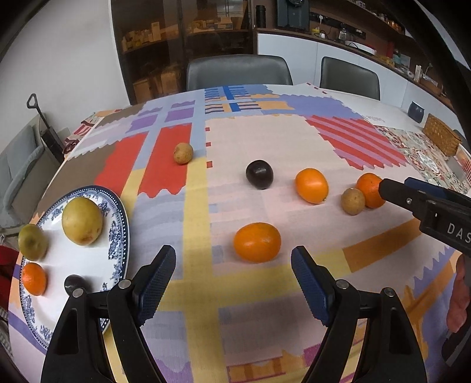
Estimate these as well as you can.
Q1. The orange — how wide is it in reality? Use a full sentence.
A1. For the orange, the width is 1.4 in.

Q2. What's the length of the vector from the blue-patterned plate located at (118, 224) to the orange located at (257, 242)? Use a full sentence.
A2. In the real scene, the blue-patterned plate and the orange are separated by 5.2 in, point to point.

Q3. How much is the distance from the yellow pear located at (82, 221) to the patchwork cloth located at (265, 141)? Use a full sentence.
A3. Going straight from the yellow pear to the patchwork cloth covers 9.8 in.

